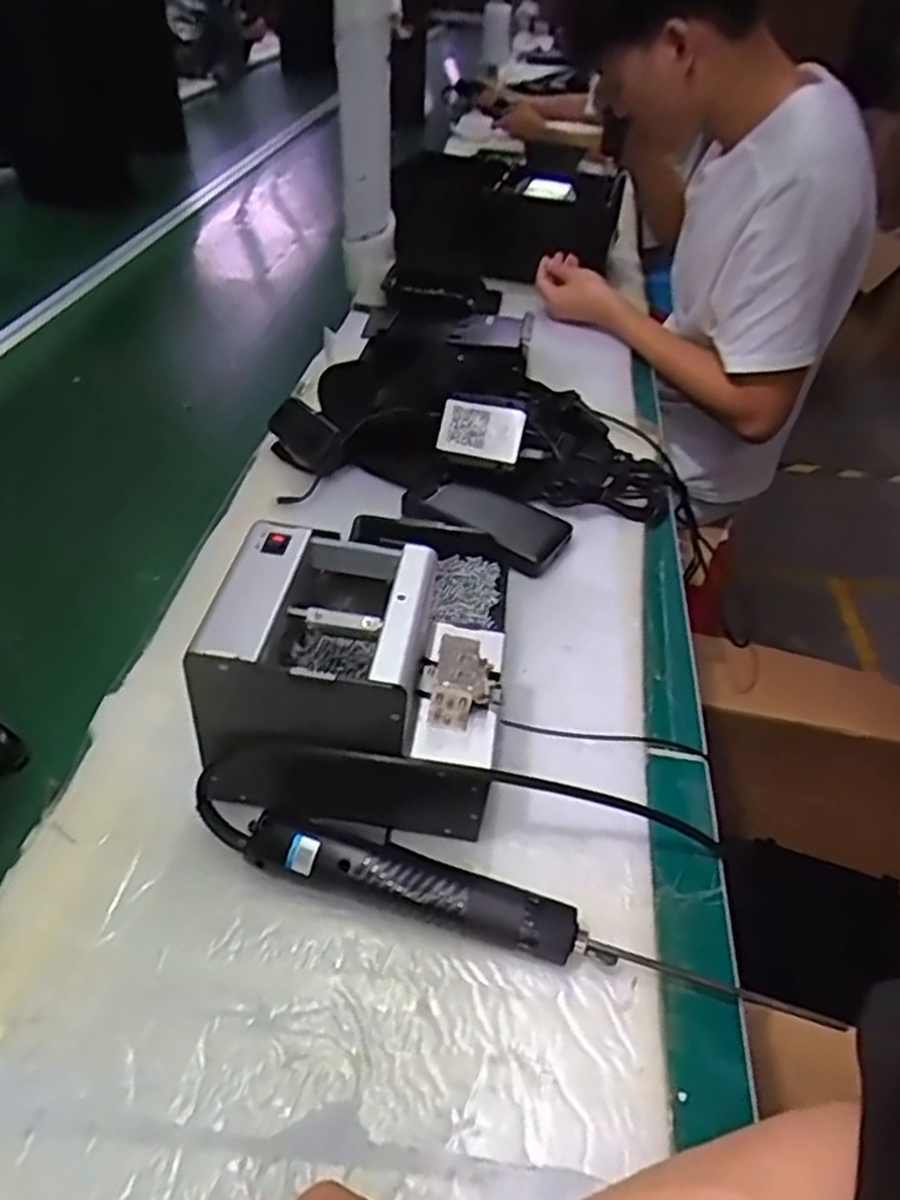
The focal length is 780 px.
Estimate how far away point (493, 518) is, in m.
0.728
